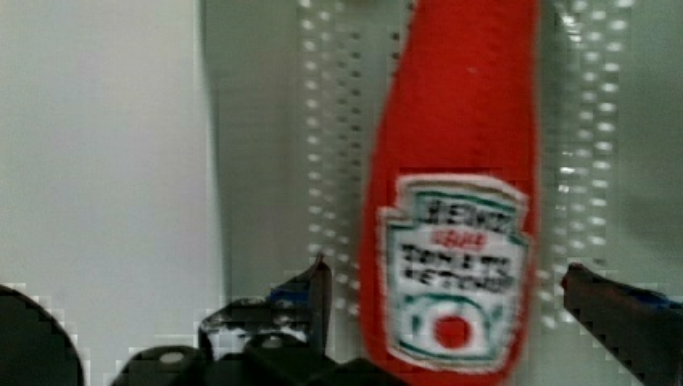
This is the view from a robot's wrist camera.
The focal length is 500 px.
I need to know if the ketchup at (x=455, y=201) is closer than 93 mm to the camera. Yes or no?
no
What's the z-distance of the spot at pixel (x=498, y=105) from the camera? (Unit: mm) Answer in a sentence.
Along the camera's viewing axis, the spot at pixel (x=498, y=105) is 161 mm out.
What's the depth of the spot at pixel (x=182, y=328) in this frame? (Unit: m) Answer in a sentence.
The distance from the camera to the spot at pixel (x=182, y=328) is 0.201 m.
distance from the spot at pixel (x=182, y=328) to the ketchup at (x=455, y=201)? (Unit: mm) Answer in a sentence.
Going straight from the spot at pixel (x=182, y=328) to the ketchup at (x=455, y=201) covers 120 mm.
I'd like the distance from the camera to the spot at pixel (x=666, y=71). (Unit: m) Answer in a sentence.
The spot at pixel (x=666, y=71) sits 0.180 m from the camera.
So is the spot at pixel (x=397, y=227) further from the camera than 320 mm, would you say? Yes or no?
no
